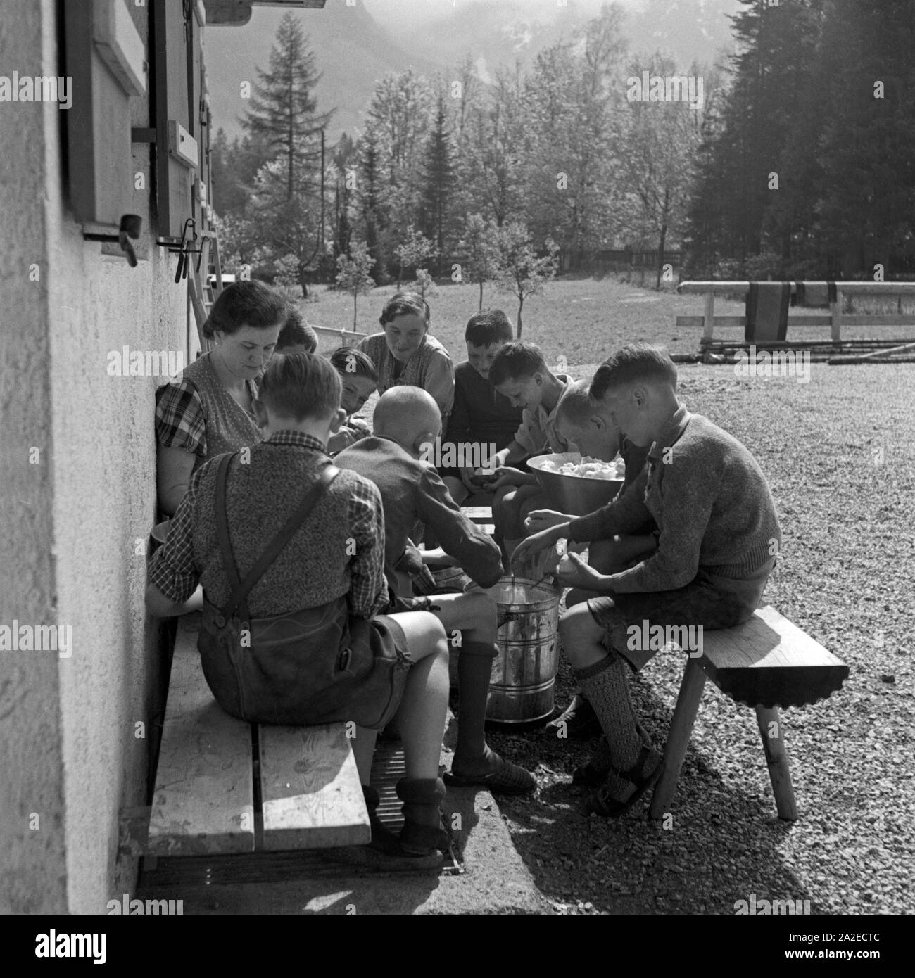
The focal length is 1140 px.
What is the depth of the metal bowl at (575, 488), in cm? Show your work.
Endpoints: (527, 464), (624, 474)
Physical size ≈ 38.1 cm
Size in pixels = sqrt((624 - 527)^2 + (474 - 464)^2) = 98 px
Depth = focal length * physical size / size in pixels = 1140 * 38.1 / 98 = 443.2 cm
